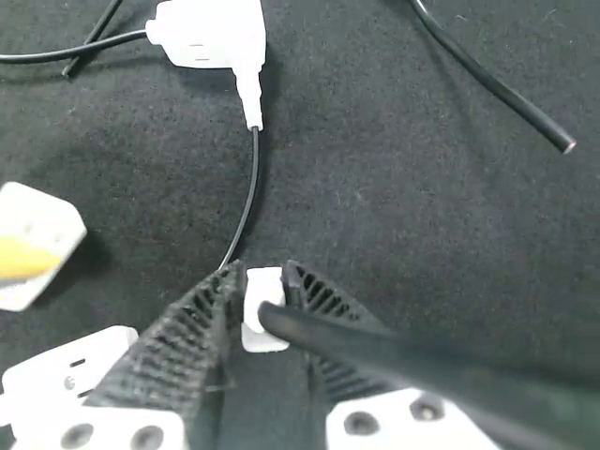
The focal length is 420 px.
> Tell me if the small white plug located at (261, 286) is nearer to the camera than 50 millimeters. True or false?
False
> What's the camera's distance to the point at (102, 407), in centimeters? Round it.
From the viewpoint of this photo, the point at (102, 407) is 8 centimeters away.
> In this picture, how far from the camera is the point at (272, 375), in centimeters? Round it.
The estimated depth of the point at (272, 375) from the camera is 18 centimeters.
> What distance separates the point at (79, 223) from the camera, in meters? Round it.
Measured from the camera, the point at (79, 223) is 0.18 meters away.
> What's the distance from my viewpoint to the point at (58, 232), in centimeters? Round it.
The range from the camera to the point at (58, 232) is 18 centimeters.
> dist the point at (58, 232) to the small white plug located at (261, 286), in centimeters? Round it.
The segment joining the point at (58, 232) and the small white plug located at (261, 286) has a length of 10 centimeters.
